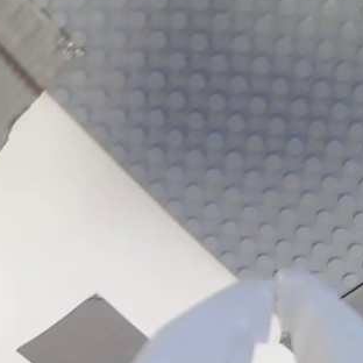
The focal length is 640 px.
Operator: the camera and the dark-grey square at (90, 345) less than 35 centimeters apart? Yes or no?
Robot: yes
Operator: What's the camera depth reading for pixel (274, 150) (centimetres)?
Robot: 18.3 centimeters
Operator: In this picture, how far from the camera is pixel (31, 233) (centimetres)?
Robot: 21.0 centimeters
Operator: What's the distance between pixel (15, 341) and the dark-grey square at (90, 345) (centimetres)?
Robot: 3.2 centimeters
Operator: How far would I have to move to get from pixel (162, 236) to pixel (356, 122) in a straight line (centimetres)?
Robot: 7.1 centimeters
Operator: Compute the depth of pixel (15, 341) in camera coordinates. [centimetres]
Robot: 23.5 centimeters
